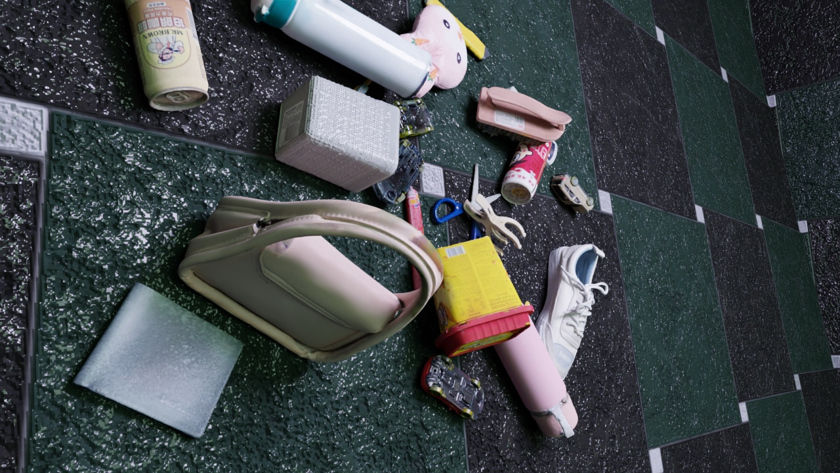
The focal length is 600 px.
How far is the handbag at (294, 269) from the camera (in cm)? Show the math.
Edge pixels: (177, 274), (442, 274)
True size across the line of sight ~ 23.9 cm
Size in pixels = 442 - 177 = 265 px
Distance = focal length * true size / size in pixels = 600 * 23.9 / 265 = 54.1 cm
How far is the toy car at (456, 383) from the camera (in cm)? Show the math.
Edge pixels: (424, 365), (483, 406)
True size across the line of sight ~ 9.1 cm
Size in pixels = sqrt((483 - 424)**2 + (406 - 365)**2) = 72 px
Distance = focal length * true size / size in pixels = 600 * 9.1 / 72 = 75.8 cm
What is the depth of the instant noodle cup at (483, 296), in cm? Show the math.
Edge pixels: (484, 236), (483, 348)
True size across the line of sight ~ 14.1 cm
Size in pixels = sqrt((484 - 483)**2 + (348 - 236)**2) = 112 px
Distance = focal length * true size / size in pixels = 600 * 14.1 / 112 = 75.5 cm
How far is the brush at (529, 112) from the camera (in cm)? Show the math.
Edge pixels: (479, 96), (571, 121)
True size across the line of sight ~ 14.9 cm
Size in pixels = sqrt((571 - 479)**2 + (121 - 96)**2) = 95 px
Distance = focal length * true size / size in pixels = 600 * 14.9 / 95 = 94.1 cm
